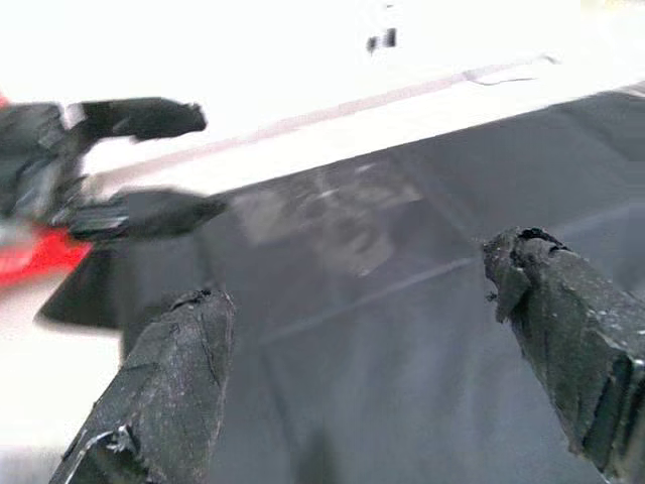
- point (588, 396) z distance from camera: 6.8 centimeters
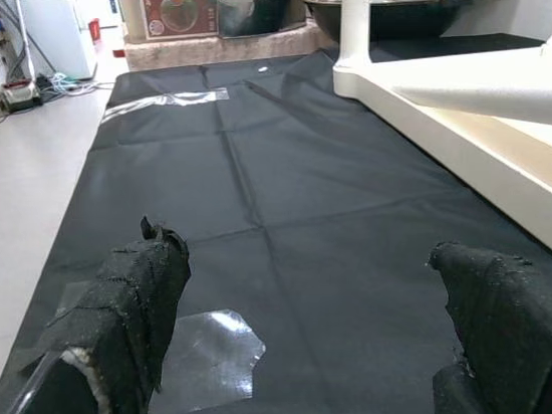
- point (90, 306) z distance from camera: 7.1 centimeters
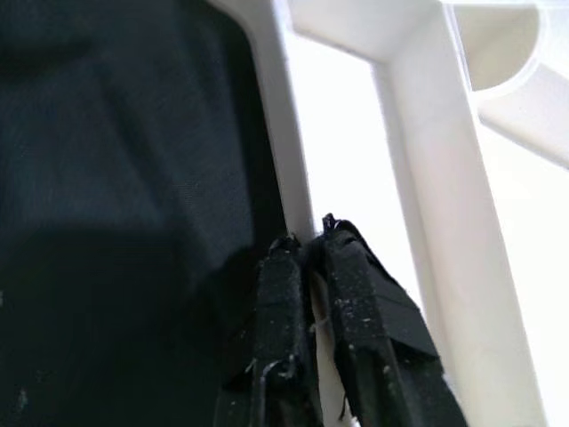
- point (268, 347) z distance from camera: 6.1 centimeters
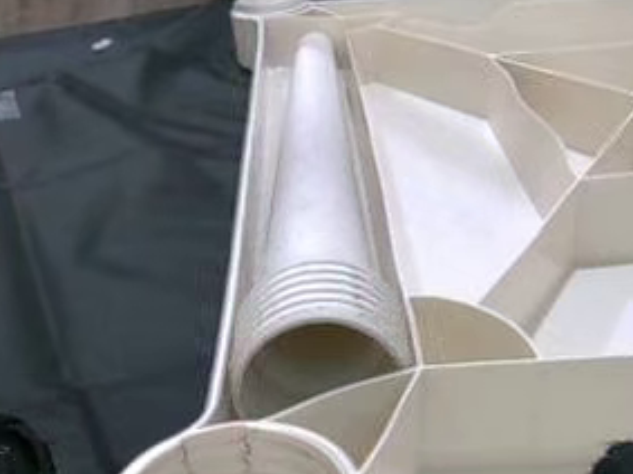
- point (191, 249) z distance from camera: 38.3 centimeters
